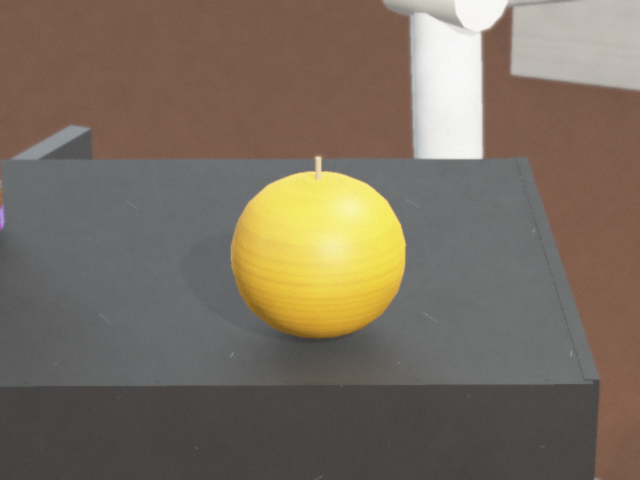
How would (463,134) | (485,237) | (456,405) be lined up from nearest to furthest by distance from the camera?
(456,405)
(485,237)
(463,134)

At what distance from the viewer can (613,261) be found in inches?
140.53

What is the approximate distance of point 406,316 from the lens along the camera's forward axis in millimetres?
910

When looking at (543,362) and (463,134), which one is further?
(463,134)

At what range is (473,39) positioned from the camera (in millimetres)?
1358

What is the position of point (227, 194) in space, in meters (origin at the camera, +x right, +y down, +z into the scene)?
(-0.050, -0.025, 1.062)

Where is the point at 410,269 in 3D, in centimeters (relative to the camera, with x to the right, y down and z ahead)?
(4.5, 1.5, 96.3)

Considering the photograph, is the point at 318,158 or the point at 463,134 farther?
the point at 463,134

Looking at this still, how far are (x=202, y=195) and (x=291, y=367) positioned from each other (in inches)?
8.82

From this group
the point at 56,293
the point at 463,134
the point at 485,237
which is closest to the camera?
the point at 56,293

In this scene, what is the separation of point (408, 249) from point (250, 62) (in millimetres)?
3807

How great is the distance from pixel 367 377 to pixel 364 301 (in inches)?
1.33

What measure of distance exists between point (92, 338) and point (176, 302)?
54mm

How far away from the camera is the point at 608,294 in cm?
342.7

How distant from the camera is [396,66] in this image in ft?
15.525

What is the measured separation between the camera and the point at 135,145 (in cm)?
418.0

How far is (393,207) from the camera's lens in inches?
41.09

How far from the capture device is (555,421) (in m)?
0.849

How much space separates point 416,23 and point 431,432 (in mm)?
557

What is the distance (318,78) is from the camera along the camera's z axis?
463.9cm

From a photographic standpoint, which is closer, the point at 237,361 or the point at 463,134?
the point at 237,361

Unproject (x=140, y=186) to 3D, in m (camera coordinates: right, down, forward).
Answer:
(-0.098, -0.029, 1.074)

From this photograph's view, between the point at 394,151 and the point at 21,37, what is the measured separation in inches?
50.30
